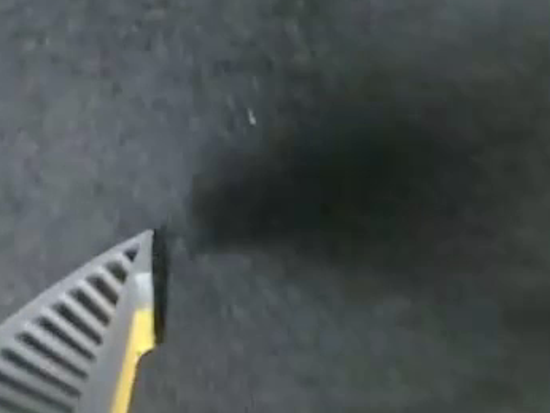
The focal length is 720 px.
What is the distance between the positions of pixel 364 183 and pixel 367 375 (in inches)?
2.01

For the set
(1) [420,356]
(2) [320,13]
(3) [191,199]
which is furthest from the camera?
(1) [420,356]

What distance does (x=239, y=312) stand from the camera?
141 millimetres

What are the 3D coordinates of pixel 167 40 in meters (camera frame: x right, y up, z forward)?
(-0.015, 0.023, 0.100)

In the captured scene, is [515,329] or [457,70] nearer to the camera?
[457,70]

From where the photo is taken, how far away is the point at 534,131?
0.10 m

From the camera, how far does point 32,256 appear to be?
137 mm

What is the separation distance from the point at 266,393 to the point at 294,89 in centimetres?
8.0

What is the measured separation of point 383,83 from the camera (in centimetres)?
10.2

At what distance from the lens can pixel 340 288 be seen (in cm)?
13.3

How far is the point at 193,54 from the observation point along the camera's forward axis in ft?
0.33

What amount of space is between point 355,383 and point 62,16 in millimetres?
94

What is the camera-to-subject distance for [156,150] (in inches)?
4.51

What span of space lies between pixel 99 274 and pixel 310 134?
0.126ft

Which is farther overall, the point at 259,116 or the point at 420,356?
the point at 420,356

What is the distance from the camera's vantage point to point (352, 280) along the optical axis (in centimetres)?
13.1

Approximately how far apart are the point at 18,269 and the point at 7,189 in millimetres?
22

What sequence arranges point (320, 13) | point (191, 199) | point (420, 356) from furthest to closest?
point (420, 356), point (191, 199), point (320, 13)

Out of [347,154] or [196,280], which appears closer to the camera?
[347,154]

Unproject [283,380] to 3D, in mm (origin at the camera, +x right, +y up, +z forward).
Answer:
(2, -36, 155)

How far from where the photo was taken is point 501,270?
0.410 feet

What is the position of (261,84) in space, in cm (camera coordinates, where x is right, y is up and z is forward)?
(-0.2, 1.8, 10.4)
